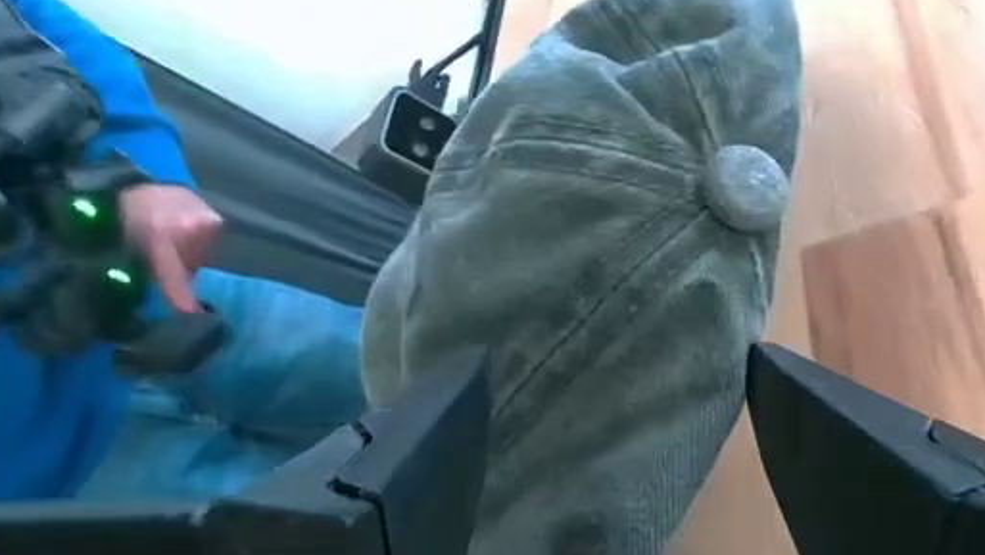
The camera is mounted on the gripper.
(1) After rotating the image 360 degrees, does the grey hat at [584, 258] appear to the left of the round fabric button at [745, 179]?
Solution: yes
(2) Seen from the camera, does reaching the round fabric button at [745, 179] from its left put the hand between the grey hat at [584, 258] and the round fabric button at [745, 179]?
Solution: yes
